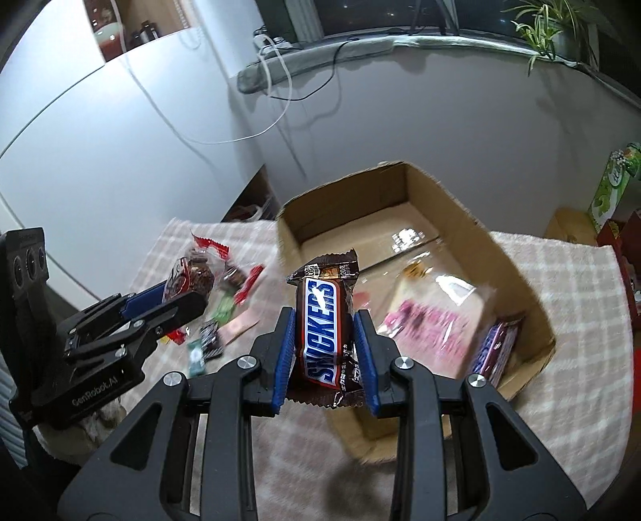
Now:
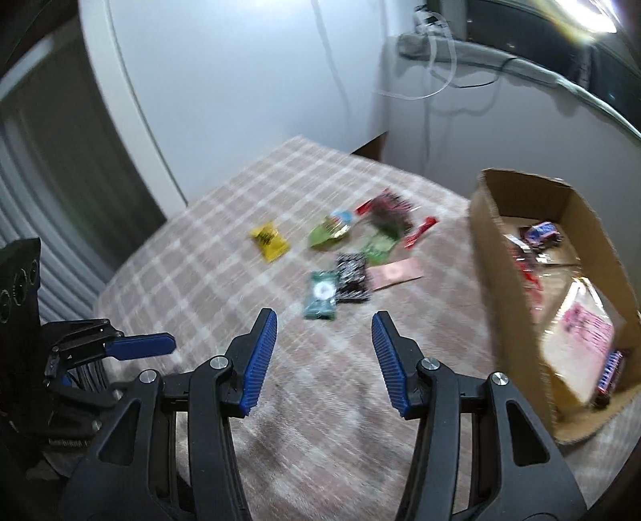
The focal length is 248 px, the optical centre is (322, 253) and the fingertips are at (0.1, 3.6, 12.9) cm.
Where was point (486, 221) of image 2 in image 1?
[288, 253]
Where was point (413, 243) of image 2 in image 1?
[243, 296]
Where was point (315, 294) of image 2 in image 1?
[191, 359]
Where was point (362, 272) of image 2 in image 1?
[213, 334]
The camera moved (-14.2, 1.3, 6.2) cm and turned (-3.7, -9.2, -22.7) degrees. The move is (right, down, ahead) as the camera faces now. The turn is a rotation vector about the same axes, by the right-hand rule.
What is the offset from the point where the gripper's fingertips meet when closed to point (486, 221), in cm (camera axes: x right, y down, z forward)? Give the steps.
Match in image 1: (288, 253)
Lens distortion: too large to triangulate
Depth ≈ 19.0 cm
Right of the camera ≈ 15.1 cm
Down from the camera ≈ -3.0 cm
Offset = (right, down, depth) - fingertips = (15.1, -3.0, 19.0) - (0.1, 3.6, 12.9) = (15.0, -6.6, 6.1) cm
Would the fingertips close on that exact spot? no
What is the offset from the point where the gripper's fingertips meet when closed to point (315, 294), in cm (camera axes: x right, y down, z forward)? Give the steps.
Match in image 1: (191, 359)
Lens distortion: too large to triangulate
Depth ≈ 21.4 cm
Right of the camera = (x - centre x) × depth / focal length = (315 - 322) × 21.4 / 248 = -0.6 cm
Down from the camera = (y - centre y) × depth / focal length = (294 - 253) × 21.4 / 248 = 3.5 cm
Offset = (right, down, depth) - fingertips = (-0.6, 3.5, 21.4) - (0.1, 3.6, 12.9) = (-0.7, -0.1, 8.5) cm
Would the fingertips close on that exact spot? no
